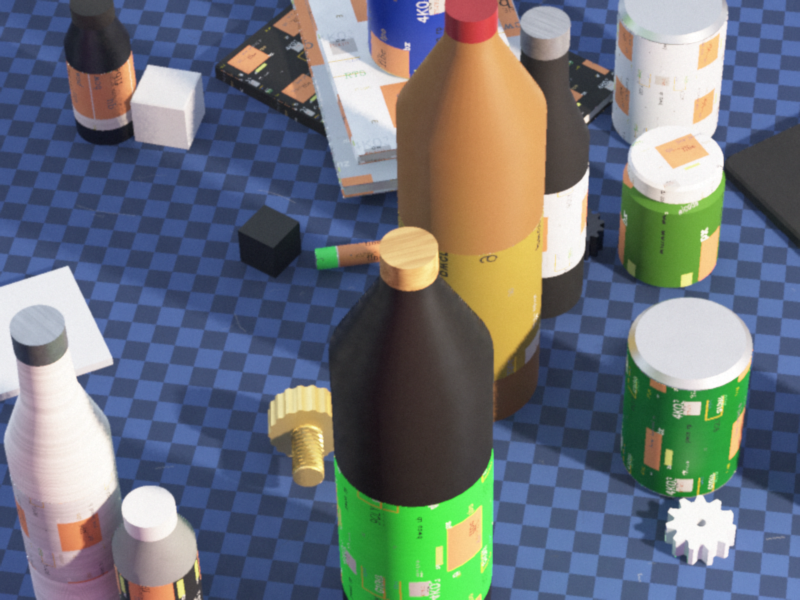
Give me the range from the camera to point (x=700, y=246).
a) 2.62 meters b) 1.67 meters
b
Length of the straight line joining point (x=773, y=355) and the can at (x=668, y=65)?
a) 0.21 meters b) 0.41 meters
a
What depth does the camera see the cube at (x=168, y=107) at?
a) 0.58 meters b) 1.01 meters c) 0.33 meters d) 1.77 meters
d
